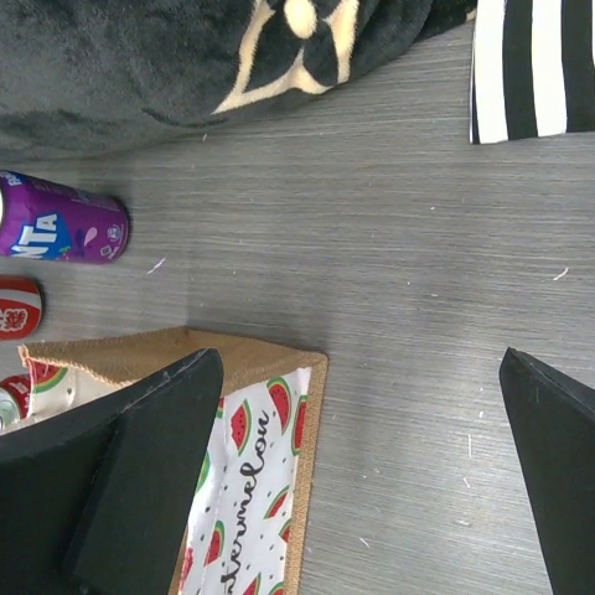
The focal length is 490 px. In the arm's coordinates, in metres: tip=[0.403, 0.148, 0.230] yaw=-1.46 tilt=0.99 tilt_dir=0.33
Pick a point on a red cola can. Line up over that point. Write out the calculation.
Red cola can: at (3, 403)
Going straight down, the gripper lands at: (458, 349)
Offset right in the image: about -0.306 m
Offset up in the image: about -0.037 m
Image right, in the arm's axes = (cos(yaw), sin(yaw)) = (cos(-1.46), sin(-1.46)) = (0.111, -0.994)
Image up, in the arm's axes = (-sin(yaw), cos(yaw)) = (0.994, 0.111)
Move = offset right * image right + offset up * image up = -0.306 * (0.111, -0.994) + (-0.037) * (0.994, 0.111) = (-0.071, 0.300) m
New position = tip + move = (0.403, 0.148) + (-0.071, 0.300) = (0.332, 0.448) m
Length of the move = sqrt((-0.071)^2 + 0.300^2) = 0.308 m
Lined up before moving (within 0.02 m)? 0.308 >= 0.02, so no
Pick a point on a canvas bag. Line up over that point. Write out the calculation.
Canvas bag: at (272, 381)
Going straight down, the gripper lands at: (458, 349)
Offset right in the image: about -0.108 m
Offset up in the image: about -0.019 m
Image right, in the arm's axes = (cos(yaw), sin(yaw)) = (cos(-1.46), sin(-1.46)) = (0.111, -0.994)
Image up, in the arm's axes = (-sin(yaw), cos(yaw)) = (0.994, 0.111)
Move = offset right * image right + offset up * image up = -0.108 * (0.111, -0.994) + (-0.019) * (0.994, 0.111) = (-0.031, 0.105) m
New position = tip + move = (0.403, 0.148) + (-0.031, 0.105) = (0.372, 0.253) m
Length of the move = sqrt((-0.031)^2 + 0.105^2) = 0.109 m
Lined up before moving (within 0.02 m)? 0.109 >= 0.02, so no
